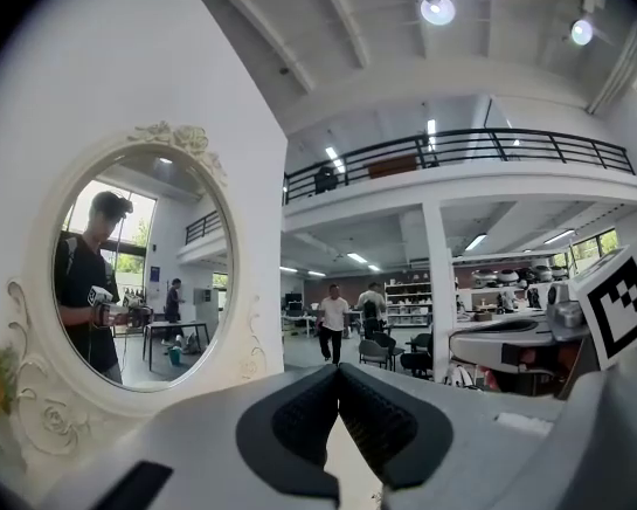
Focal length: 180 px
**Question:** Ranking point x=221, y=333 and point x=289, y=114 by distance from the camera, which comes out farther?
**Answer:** Point x=289, y=114

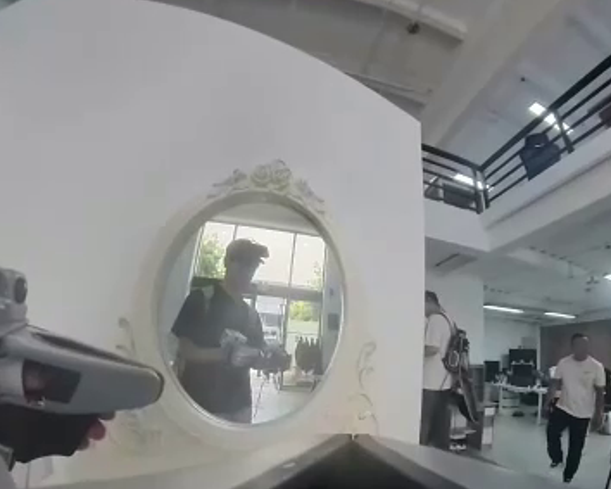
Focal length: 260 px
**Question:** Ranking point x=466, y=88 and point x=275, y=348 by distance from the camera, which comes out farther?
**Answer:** Point x=466, y=88

